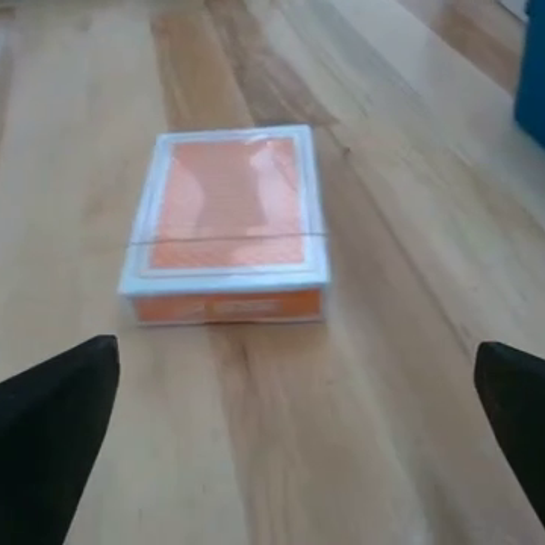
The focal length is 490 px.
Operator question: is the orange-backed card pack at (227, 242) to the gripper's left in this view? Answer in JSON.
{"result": true}
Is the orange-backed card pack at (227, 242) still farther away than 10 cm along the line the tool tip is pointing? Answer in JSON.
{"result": false}
